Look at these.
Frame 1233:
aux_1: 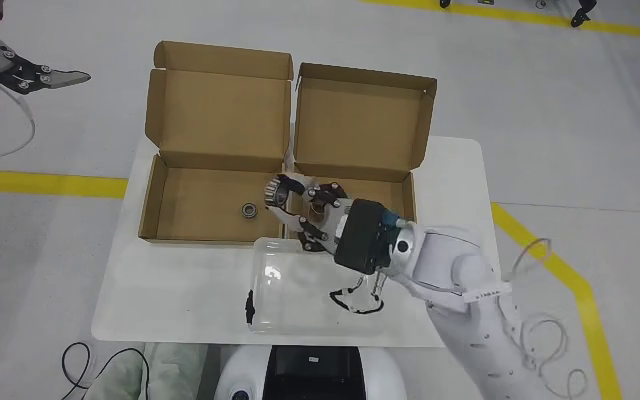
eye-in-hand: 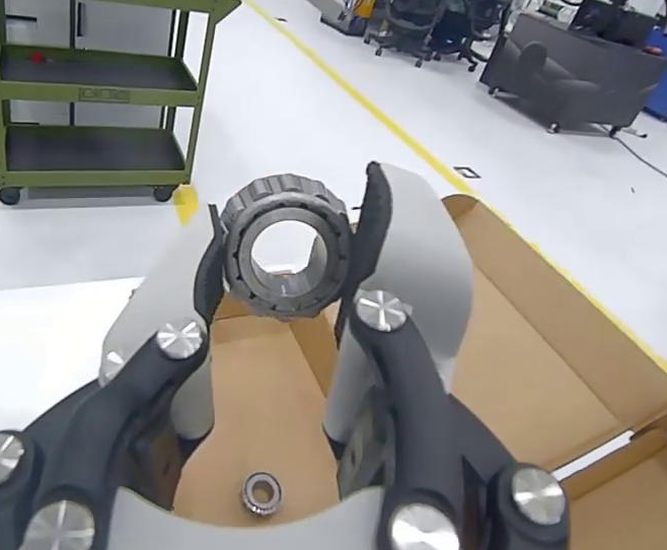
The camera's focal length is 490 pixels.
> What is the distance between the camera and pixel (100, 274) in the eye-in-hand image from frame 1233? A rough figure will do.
4 ft
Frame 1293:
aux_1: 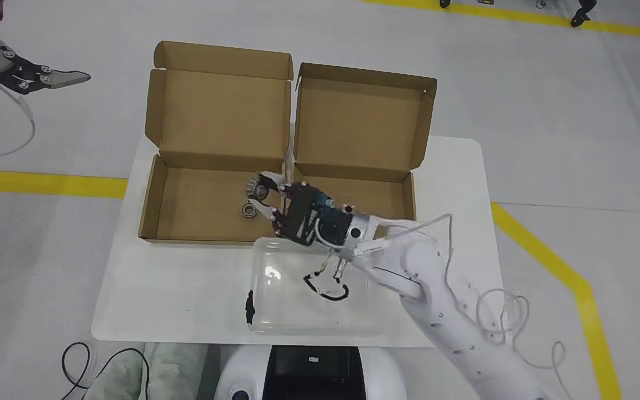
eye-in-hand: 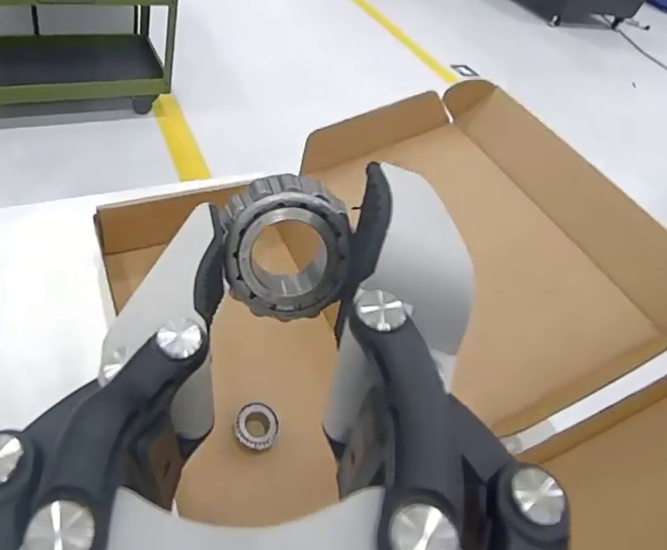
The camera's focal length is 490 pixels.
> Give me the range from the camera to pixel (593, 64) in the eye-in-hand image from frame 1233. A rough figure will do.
8 ft
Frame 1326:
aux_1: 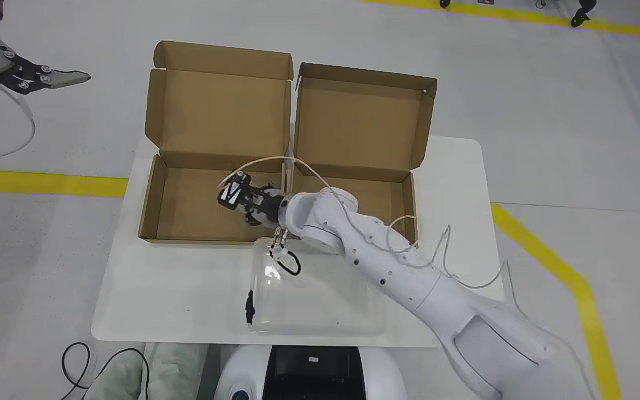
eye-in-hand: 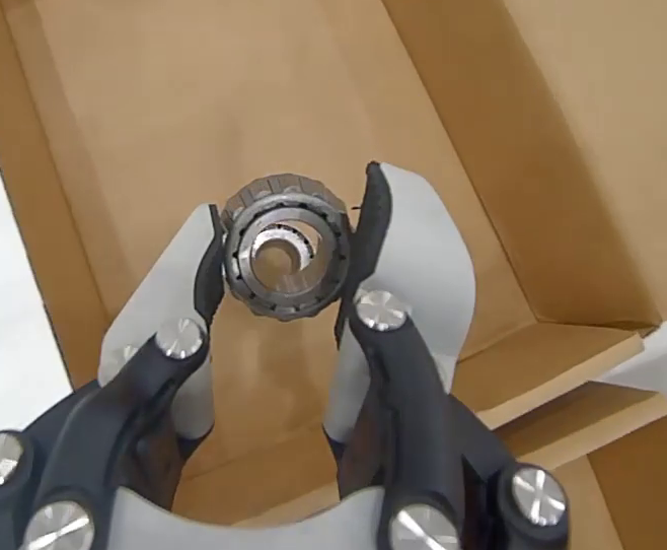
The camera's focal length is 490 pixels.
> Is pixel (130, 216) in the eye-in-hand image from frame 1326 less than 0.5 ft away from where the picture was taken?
Nope
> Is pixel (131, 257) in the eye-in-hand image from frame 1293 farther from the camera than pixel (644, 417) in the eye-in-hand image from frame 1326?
Yep
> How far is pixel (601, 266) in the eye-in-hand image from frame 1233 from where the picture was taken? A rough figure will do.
6 ft
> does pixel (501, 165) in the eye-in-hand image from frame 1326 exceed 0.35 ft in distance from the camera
Yep
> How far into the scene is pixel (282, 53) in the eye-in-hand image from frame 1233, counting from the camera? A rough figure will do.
9 ft
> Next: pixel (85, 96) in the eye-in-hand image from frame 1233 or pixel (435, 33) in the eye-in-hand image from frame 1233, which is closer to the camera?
Pixel (85, 96) in the eye-in-hand image from frame 1233
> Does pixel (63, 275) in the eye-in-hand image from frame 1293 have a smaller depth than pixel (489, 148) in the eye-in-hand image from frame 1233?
Yep
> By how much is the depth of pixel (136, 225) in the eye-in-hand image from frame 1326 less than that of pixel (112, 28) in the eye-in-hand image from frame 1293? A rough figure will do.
4 ft
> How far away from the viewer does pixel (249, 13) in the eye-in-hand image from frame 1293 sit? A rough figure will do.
6 ft
